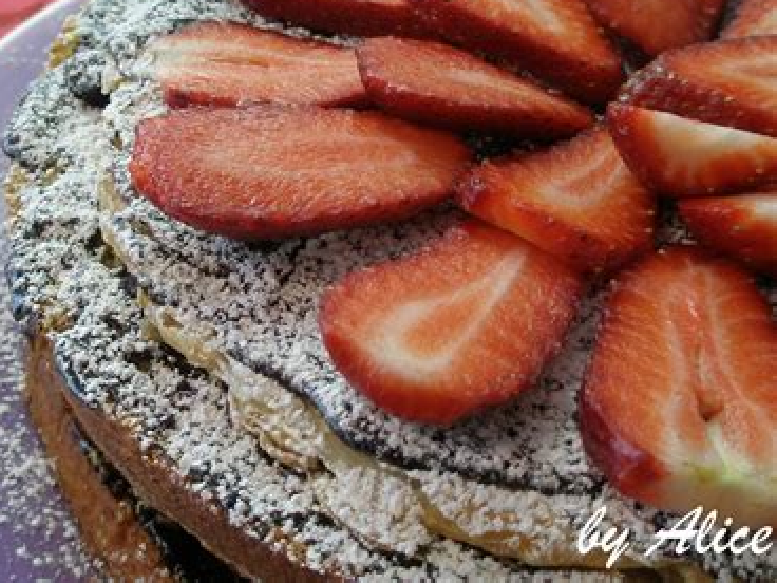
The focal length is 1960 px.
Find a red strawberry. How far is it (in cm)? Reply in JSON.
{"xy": [292, 167], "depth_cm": 24.9}
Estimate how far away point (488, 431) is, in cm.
23.0
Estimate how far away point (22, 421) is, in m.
0.29
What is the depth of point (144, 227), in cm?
25.8
